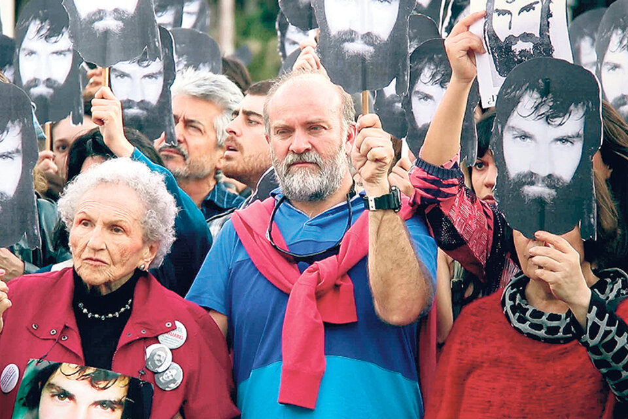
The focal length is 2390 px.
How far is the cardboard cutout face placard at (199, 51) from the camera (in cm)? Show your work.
Endpoints: (175, 52), (220, 52)
Actual size ≈ 22.0 cm
Apparent size = 220 - 175 = 45 px
Distance from the camera = focal length * actual size / apparent size = 2390 * 22.0 / 45 = 1168.4 cm
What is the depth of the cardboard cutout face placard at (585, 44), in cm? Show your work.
Endpoints: (605, 7), (594, 73)
Actual size ≈ 31.1 cm
Apparent size = sqrt((605 - 594)^2 + (73 - 7)^2) = 67 px
Distance from the camera = focal length * actual size / apparent size = 2390 * 31.1 / 67 = 1109.4 cm
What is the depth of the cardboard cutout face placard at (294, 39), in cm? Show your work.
Endpoints: (280, 11), (280, 61)
Actual size ≈ 25.2 cm
Apparent size = 61 - 11 = 50 px
Distance from the camera = focal length * actual size / apparent size = 2390 * 25.2 / 50 = 1204.6 cm
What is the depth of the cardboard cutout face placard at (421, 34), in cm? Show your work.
Endpoints: (411, 14), (410, 53)
Actual size ≈ 16.6 cm
Apparent size = sqrt((411 - 410)^2 + (53 - 14)^2) = 39 px
Distance from the camera = focal length * actual size / apparent size = 2390 * 16.6 / 39 = 1017.3 cm
